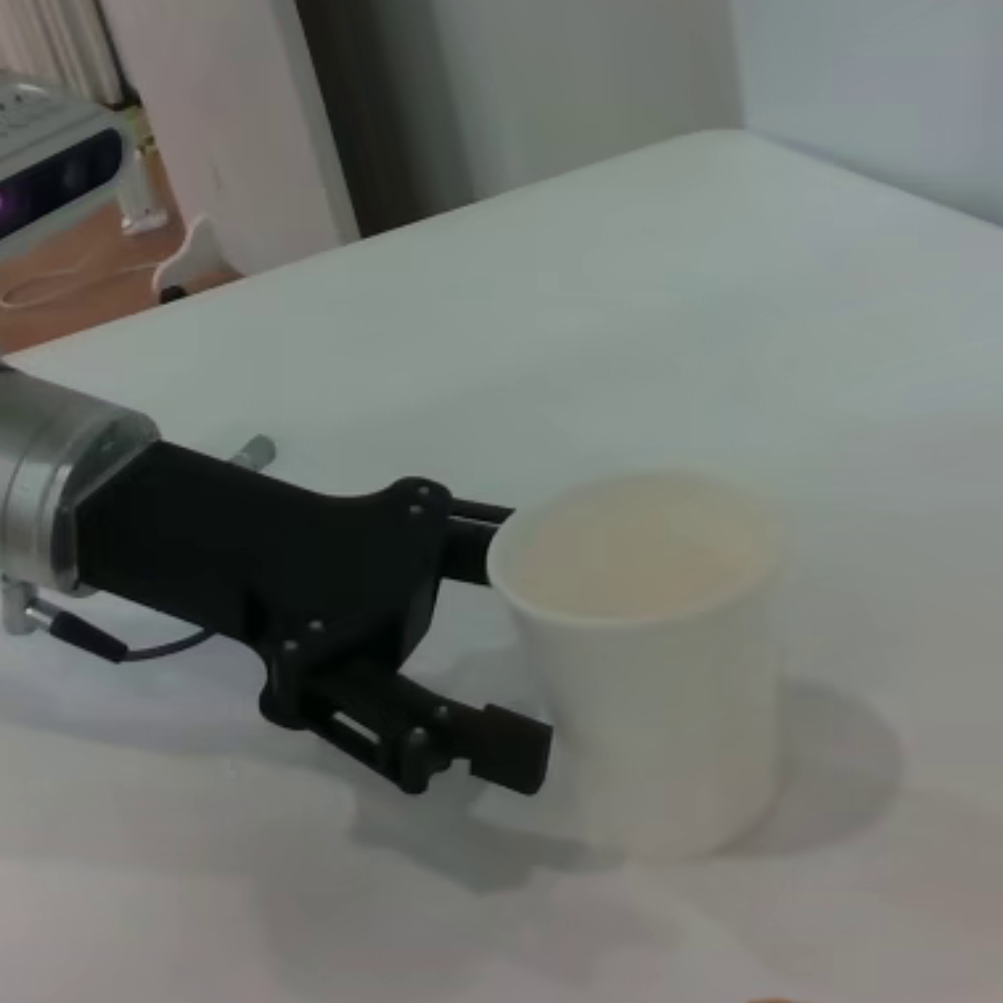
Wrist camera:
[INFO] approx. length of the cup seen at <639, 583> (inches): 4
